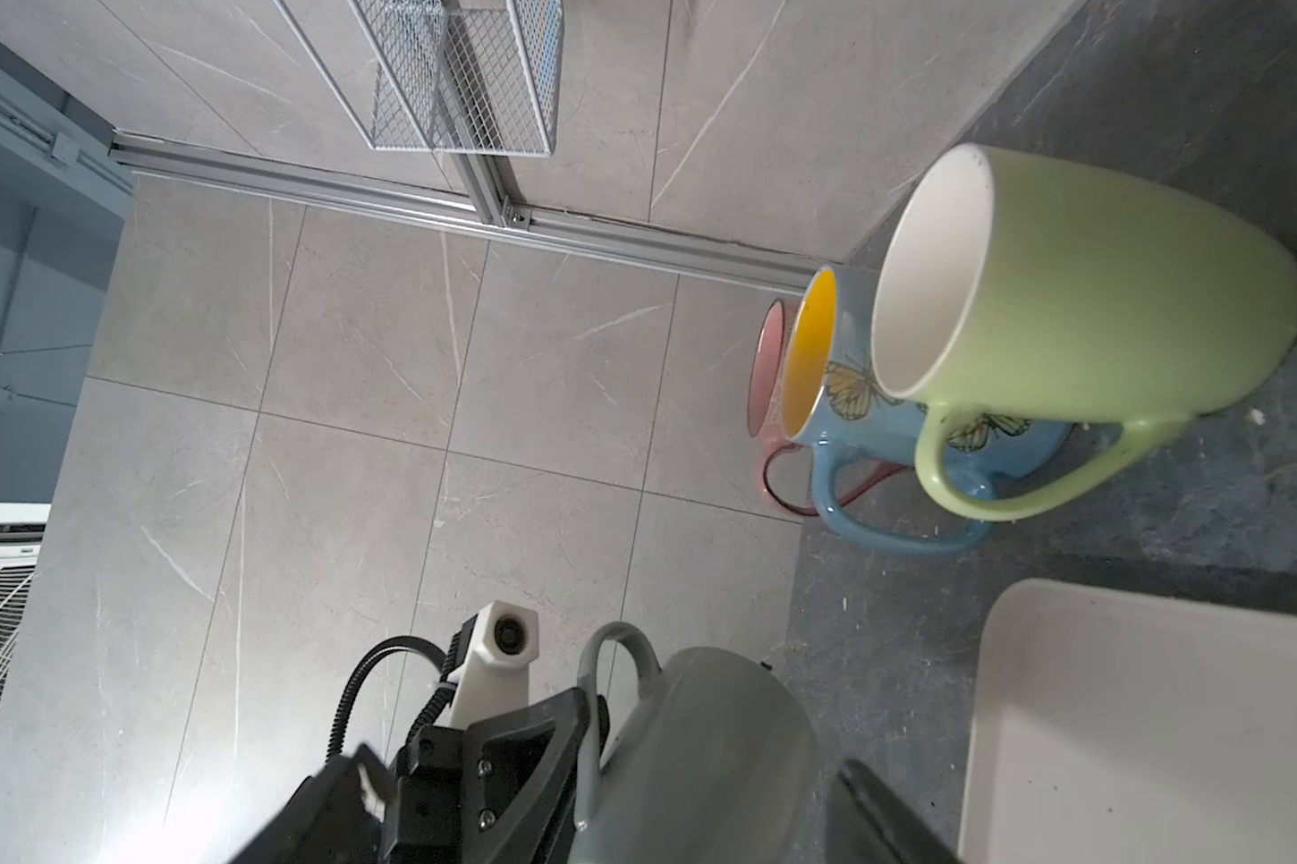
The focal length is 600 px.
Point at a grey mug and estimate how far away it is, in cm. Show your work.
Location: (695, 777)
Opposite edges: (579, 785), (789, 849)
Apparent span = sqrt((789 - 579)^2 + (849 - 785)^2) = 220 px
Actual span: about 8.1 cm
Distance = focal length * actual span / apparent span = 600 * 8.1 / 220 = 22.1 cm
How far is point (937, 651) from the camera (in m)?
0.352
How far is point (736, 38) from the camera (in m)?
0.438
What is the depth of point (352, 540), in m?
0.754
